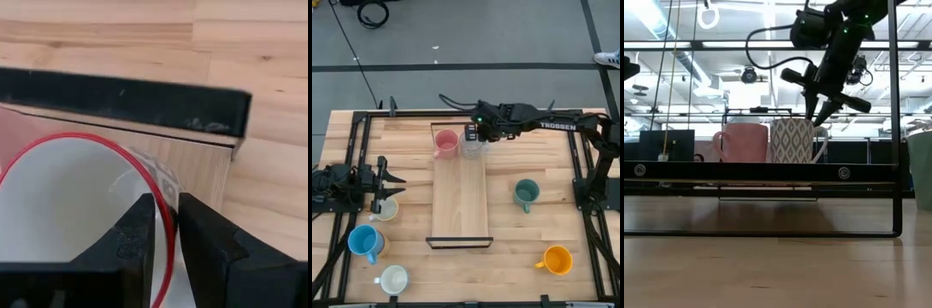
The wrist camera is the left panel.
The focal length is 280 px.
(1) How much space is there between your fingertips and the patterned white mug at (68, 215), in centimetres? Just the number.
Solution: 6
